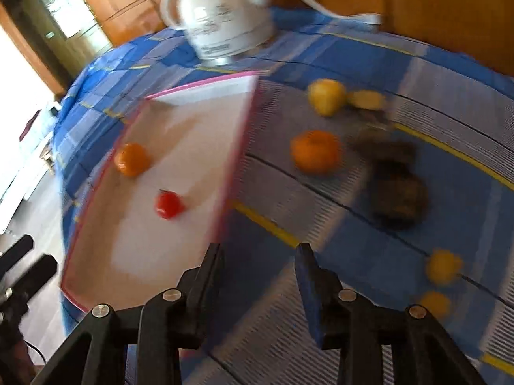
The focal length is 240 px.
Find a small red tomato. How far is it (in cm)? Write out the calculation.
Location: (168, 204)
Edges: (160, 192), (176, 217)
Apparent span = sqrt((176 - 160)^2 + (217 - 192)^2) = 30 px
True span: about 2.7 cm
Distance = focal length * true span / apparent span = 240 * 2.7 / 30 = 21.6 cm
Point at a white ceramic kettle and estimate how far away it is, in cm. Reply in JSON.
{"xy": [224, 15], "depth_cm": 29.9}
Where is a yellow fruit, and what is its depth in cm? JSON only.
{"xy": [326, 96], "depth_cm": 23.0}
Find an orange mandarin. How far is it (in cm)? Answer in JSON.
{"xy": [132, 159], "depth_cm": 26.0}
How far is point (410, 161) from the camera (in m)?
0.164
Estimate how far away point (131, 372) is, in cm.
15.4
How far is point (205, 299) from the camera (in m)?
0.077
